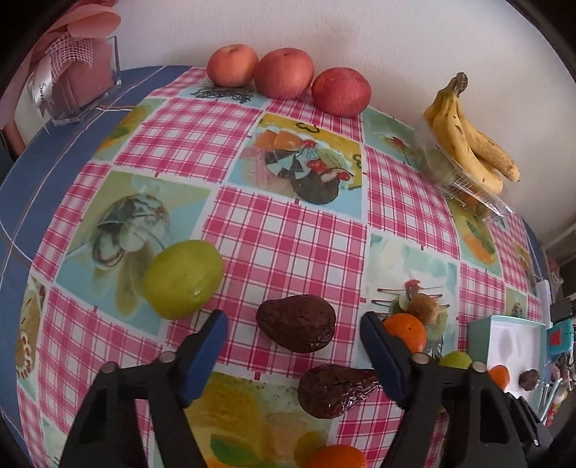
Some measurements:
### In this picture, how far from the camera is the green fruit? Reply in plain English.
Roughly 10.0 cm.

### how wide the dark brown avocado is? Reply in plain English.
Looks like 4.4 cm.

### Can you tell how far the orange is from the camera? Reply in plain English.
It's about 12.3 cm away.

### Please determine how far apart the green fruit at (182, 279) and the orange at (405, 331) are. Reply in plain English.
13.5 cm or so.

